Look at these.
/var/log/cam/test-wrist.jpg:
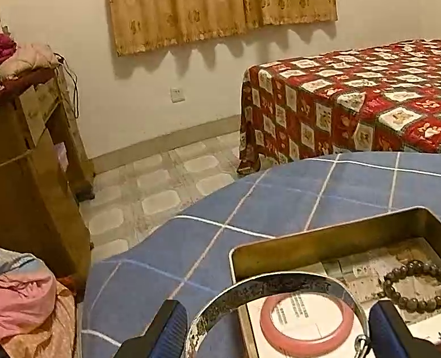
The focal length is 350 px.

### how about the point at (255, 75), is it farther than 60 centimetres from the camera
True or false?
true

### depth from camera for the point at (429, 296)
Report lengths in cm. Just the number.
25.4

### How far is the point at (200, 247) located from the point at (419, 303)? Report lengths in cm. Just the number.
22.9

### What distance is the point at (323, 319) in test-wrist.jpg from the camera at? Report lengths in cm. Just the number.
26.4

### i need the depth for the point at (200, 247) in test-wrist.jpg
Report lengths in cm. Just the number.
37.3

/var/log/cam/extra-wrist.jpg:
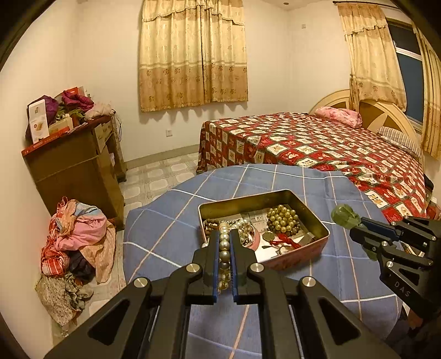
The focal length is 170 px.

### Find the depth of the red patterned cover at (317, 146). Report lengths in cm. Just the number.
70.6

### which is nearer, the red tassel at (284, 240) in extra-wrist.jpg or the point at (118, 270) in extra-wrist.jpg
red tassel at (284, 240) in extra-wrist.jpg

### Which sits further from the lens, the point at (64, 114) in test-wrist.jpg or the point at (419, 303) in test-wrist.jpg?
point at (64, 114) in test-wrist.jpg

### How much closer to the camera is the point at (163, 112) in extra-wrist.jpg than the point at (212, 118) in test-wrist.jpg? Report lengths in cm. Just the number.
46.9

